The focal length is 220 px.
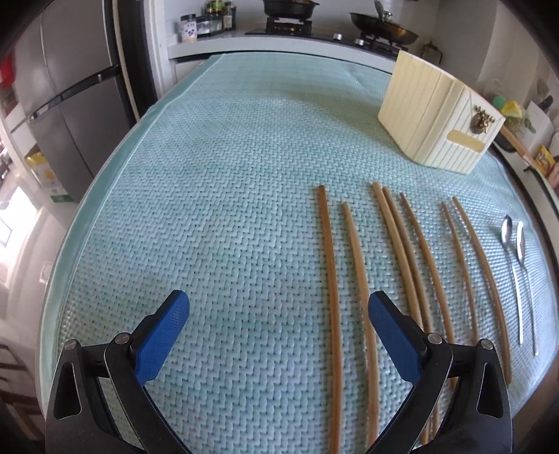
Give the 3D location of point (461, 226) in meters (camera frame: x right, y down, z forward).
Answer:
(0.202, -0.005, 0.174)

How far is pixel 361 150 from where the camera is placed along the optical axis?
225 millimetres

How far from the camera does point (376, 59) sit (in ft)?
1.577

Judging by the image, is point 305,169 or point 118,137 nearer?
point 305,169

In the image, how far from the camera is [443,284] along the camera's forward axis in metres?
0.140

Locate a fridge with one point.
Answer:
[69,86]

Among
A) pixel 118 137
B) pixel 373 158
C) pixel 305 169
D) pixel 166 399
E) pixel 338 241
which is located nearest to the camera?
pixel 166 399

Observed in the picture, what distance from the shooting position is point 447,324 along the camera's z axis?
0.117 m

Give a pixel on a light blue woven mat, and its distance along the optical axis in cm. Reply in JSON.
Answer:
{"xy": [210, 209], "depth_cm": 16.6}

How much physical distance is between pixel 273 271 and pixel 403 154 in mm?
230

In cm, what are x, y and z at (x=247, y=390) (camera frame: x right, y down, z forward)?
(-1.7, 9.0, 9.8)

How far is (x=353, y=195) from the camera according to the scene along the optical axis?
184 millimetres

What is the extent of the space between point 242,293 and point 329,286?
0.187 feet

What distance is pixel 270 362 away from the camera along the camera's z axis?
4.28 inches

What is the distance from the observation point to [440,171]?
0.226 m

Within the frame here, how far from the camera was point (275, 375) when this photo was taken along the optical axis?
0.342ft

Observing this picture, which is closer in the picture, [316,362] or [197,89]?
[316,362]

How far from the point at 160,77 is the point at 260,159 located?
2.084 ft

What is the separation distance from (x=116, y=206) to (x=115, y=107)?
0.745 m
